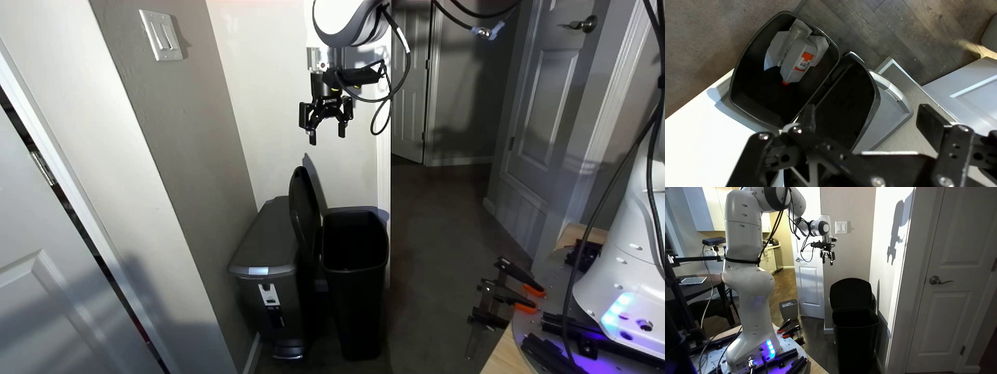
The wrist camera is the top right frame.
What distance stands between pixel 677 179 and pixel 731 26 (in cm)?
88.4

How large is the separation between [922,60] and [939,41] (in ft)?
0.474

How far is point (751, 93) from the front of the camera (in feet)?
2.558

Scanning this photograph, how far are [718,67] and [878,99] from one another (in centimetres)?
113.9

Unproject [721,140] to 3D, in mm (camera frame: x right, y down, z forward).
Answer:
(-359, 151, 614)

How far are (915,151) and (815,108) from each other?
391 mm

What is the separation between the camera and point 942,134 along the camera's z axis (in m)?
0.127

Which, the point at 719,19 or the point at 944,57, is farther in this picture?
the point at 944,57

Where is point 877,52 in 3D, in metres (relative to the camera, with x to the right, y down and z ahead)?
(0.293, -0.266, 1.229)

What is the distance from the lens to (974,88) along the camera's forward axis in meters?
1.100

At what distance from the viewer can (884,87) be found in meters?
0.642

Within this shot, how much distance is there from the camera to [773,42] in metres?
0.929

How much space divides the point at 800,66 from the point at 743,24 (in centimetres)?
46.6

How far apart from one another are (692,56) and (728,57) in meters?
0.211

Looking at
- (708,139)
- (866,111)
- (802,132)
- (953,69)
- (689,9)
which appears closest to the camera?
(802,132)

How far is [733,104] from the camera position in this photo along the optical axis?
2.194ft

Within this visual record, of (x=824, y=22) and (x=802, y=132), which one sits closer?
(x=802, y=132)

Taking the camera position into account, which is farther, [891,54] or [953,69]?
[953,69]

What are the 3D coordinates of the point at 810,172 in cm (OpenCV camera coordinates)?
(-1.1, 4.1, 9.9)

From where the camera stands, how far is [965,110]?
100.8 centimetres

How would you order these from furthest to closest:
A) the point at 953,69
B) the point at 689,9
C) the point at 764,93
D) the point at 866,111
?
the point at 953,69 → the point at 689,9 → the point at 764,93 → the point at 866,111

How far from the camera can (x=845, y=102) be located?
1.891ft

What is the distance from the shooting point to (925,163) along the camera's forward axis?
90mm
